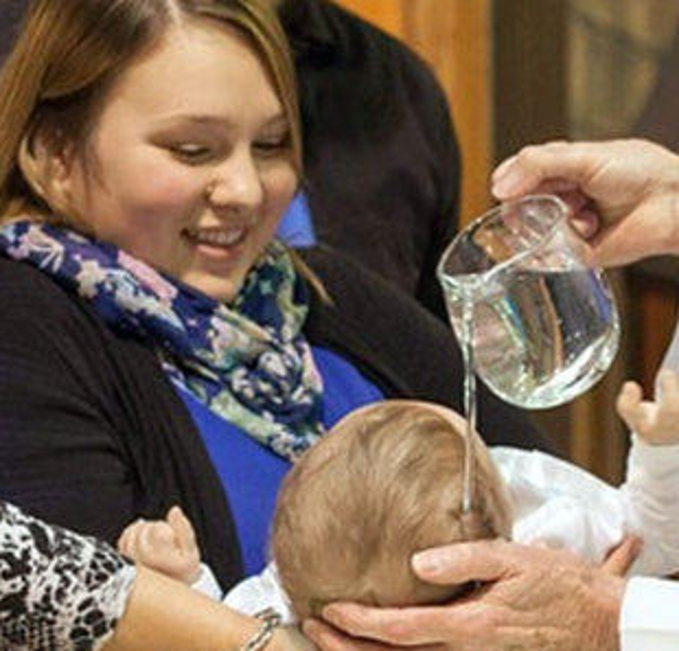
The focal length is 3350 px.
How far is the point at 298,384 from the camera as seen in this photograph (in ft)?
11.1

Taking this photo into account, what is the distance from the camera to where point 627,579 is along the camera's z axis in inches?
118

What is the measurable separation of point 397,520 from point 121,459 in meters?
0.32

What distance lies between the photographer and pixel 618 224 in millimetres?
3494

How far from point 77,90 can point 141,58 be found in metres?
0.07

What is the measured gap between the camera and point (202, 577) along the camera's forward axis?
3.11m

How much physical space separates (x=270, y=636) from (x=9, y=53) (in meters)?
0.91

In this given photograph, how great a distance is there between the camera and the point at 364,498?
3002 mm

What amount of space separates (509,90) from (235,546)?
313 cm

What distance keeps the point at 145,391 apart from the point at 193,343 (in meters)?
0.08

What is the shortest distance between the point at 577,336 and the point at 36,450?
1.74ft

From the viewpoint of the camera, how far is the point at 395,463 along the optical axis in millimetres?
3018

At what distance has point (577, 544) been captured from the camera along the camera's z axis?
10.8ft

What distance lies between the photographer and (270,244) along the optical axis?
350 cm

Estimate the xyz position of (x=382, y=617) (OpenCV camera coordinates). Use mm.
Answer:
(38, 258, 2972)

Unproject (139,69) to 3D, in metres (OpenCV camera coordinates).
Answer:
(-0.20, -0.26, 3.36)

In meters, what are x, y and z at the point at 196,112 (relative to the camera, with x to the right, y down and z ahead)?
(-0.14, -0.21, 3.32)

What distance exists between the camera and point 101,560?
2895 mm
